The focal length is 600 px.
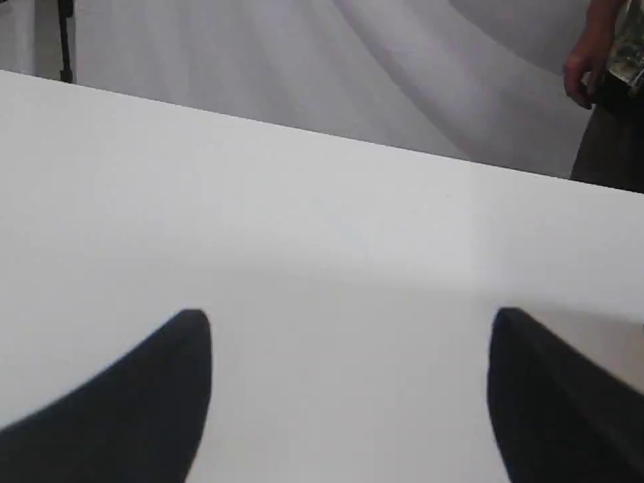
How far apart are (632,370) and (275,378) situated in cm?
22.1

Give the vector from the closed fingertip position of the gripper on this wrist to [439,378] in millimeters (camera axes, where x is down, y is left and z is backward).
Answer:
(57, -62, -232)

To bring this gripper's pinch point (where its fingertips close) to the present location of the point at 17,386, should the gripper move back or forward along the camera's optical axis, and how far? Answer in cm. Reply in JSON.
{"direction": "forward", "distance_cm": 19.3}

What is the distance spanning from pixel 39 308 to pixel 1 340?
30 mm

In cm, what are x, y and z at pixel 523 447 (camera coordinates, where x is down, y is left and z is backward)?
(3.5, -3.4, -10.4)

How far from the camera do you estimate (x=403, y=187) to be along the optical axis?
22.27 inches

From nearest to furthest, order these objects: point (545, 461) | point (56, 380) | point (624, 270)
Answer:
1. point (545, 461)
2. point (56, 380)
3. point (624, 270)

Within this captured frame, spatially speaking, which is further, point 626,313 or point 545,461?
point 626,313

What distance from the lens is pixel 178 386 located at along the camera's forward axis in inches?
4.00

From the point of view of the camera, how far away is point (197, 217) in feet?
1.58

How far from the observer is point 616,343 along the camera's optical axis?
40.0 cm

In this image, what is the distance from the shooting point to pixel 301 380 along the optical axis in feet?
1.13

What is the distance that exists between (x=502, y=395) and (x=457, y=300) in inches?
12.57

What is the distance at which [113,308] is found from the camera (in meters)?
0.38

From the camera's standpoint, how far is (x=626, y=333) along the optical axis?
411mm

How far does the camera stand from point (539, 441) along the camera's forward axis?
0.10 metres

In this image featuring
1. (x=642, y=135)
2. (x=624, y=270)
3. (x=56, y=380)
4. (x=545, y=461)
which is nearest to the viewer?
(x=545, y=461)

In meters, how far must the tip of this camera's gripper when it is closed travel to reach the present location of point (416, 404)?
0.23

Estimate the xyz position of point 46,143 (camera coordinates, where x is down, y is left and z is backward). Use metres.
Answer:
(-0.089, 0.249, -0.557)

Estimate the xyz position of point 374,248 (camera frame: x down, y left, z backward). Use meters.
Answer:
(0.005, -0.041, -0.470)

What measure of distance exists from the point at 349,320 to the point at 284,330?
4.4cm

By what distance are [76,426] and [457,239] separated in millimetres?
445

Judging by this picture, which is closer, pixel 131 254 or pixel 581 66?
pixel 131 254

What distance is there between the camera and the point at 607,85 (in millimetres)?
931

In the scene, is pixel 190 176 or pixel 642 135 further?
pixel 642 135

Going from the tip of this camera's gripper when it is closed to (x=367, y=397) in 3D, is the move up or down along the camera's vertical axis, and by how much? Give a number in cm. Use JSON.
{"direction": "down", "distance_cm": 6.3}

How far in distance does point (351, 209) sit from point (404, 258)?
7.7 cm
